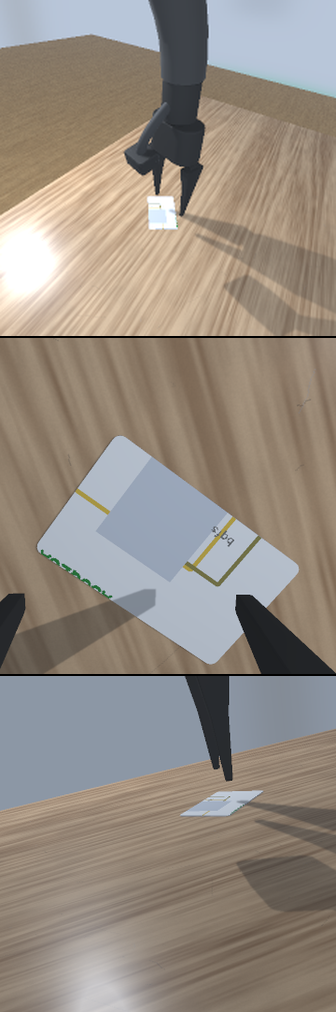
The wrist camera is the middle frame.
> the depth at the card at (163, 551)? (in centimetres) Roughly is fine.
16 cm
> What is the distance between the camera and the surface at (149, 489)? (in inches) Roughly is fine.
6 in
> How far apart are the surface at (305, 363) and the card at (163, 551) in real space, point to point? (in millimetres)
81 mm
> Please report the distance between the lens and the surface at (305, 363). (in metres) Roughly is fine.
0.15 m
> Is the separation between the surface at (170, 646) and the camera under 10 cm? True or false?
false
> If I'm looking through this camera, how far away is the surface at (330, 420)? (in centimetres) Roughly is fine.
16 cm
